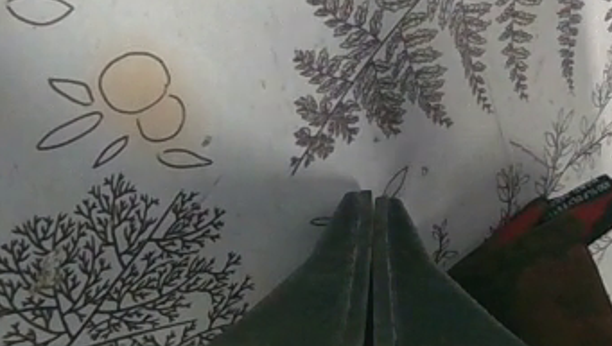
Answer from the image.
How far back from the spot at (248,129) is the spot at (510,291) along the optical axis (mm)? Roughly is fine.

Roughly 24 mm farther from the camera.

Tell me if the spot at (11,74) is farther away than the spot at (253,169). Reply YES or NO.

NO

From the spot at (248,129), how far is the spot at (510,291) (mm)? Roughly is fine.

Straight line: 66 mm.

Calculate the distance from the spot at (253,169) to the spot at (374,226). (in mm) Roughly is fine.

25 mm

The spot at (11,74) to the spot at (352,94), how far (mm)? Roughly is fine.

My estimate is 61 mm.

